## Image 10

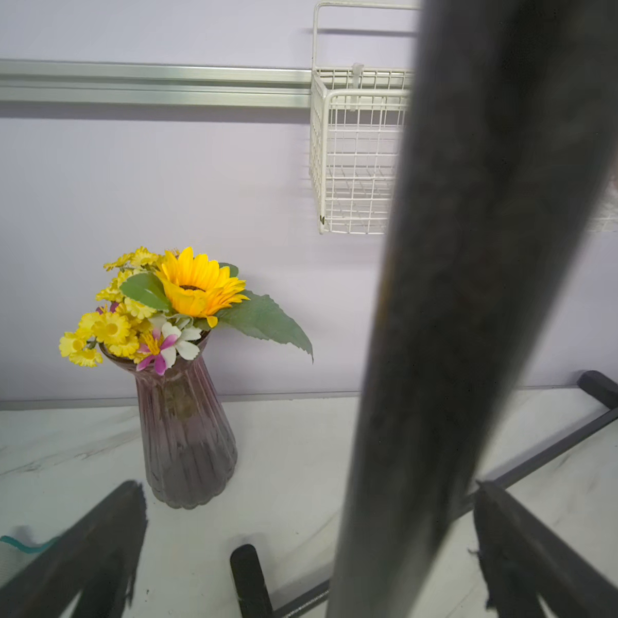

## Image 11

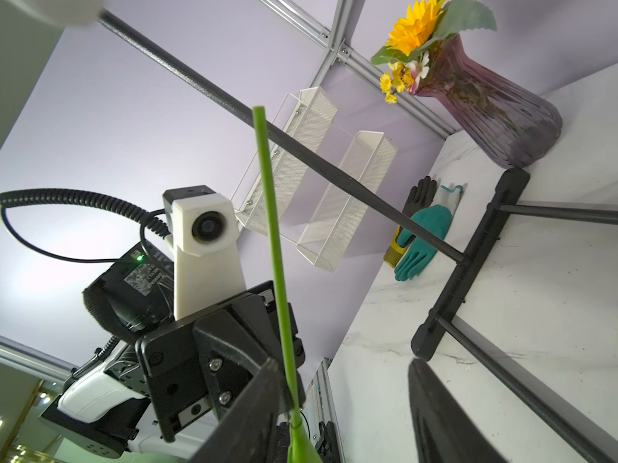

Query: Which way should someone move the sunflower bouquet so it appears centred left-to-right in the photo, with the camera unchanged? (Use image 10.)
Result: right
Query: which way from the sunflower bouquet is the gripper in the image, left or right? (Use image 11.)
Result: left
